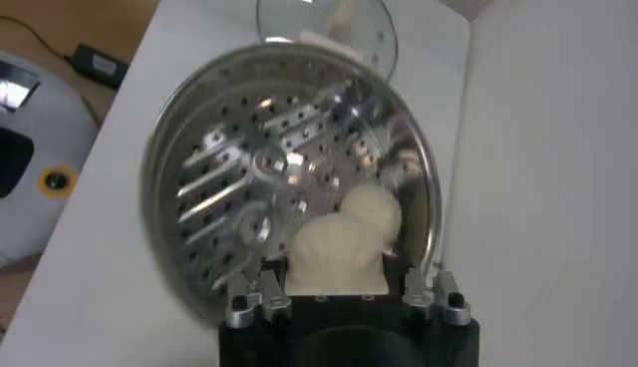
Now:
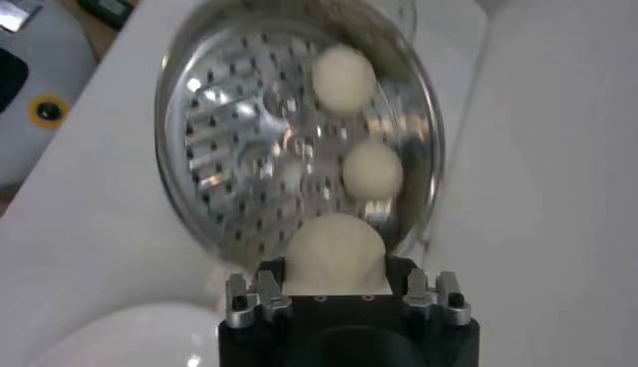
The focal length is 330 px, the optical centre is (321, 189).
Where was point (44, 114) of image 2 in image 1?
[52, 184]
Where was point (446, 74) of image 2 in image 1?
[435, 89]
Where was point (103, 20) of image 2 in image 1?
[100, 81]
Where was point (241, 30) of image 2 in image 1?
[221, 99]
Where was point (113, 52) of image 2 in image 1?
[103, 130]
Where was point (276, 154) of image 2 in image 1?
[270, 213]
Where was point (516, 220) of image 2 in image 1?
[530, 234]
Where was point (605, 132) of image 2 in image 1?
[607, 134]
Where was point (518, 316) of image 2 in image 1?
[547, 339]
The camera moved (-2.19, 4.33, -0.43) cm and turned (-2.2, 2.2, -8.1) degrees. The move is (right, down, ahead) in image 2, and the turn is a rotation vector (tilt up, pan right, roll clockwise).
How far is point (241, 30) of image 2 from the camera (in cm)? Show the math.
In image 1: (221, 99)
Lens distortion: small
With the camera's turn undone = (221, 99) rotated by (2.2, -2.2, 8.1) degrees = (221, 70)
Shift in y = 70 - 30 = 40 px
Pixels from centre = 70 - 189 = -119 px
Depth = (focal length × move down - pixels from centre × move ahead) / shift = (330 × 4.33 - (-119) × (-0.43)) / 40 = (1428.9 - 51.17) / 40 = 1377.73 / 40 = 34.4 cm
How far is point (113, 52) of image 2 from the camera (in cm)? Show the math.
In image 1: (103, 130)
Lens distortion: small
With the camera's turn undone = (103, 130) rotated by (2.2, -2.2, 8.1) degrees = (94, 83)
Shift in y = 83 - 52 = 31 px
Pixels from centre = 83 - 189 = -106 px
Depth = (focal length × move down - pixels from centre × move ahead) / shift = (330 × 4.33 - (-106) × (-0.43)) / 31 = (1428.9 - 45.58) / 31 = 1383.32 / 31 = 44.6 cm
